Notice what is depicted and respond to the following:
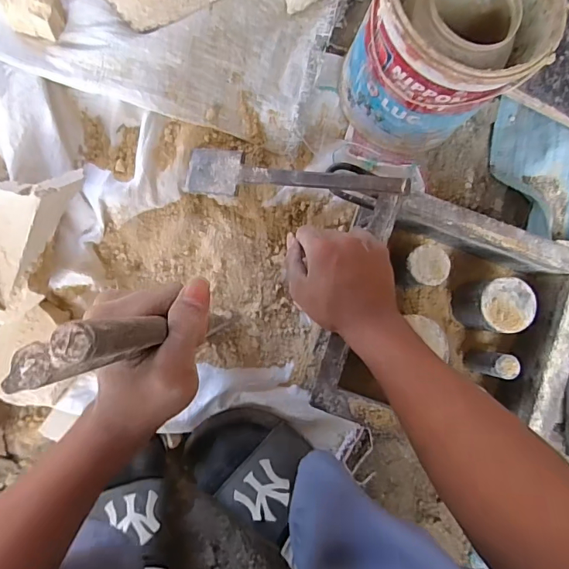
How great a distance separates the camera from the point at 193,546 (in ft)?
1.796

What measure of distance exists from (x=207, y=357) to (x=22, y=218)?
0.256 meters

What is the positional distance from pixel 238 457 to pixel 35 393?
239 millimetres

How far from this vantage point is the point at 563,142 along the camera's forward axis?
57.5 cm

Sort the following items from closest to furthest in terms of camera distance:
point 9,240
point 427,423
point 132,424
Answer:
point 132,424, point 427,423, point 9,240

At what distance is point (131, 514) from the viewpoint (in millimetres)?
478

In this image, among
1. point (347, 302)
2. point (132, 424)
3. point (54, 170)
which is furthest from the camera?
point (54, 170)

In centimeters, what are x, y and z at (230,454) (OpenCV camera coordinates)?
(-6.4, 19.7, 52.7)

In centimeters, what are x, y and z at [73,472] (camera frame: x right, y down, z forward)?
(-13.1, 11.6, 27.9)

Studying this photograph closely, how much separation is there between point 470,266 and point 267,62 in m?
0.367

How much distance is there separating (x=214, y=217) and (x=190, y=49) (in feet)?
0.700

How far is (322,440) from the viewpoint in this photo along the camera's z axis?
56.2cm

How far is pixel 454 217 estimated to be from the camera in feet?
1.536

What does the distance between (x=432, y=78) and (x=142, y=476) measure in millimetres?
522

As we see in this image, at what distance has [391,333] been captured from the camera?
1.264ft

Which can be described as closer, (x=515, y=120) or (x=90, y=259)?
(x=90, y=259)

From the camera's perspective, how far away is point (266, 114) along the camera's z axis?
0.574m

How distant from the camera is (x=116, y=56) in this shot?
0.540 m

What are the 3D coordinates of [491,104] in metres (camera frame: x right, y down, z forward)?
(0.275, -0.241, 0.591)

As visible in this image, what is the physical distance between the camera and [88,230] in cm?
54.5

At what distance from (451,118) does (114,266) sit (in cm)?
43.8

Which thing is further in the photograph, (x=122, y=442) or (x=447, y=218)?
(x=447, y=218)
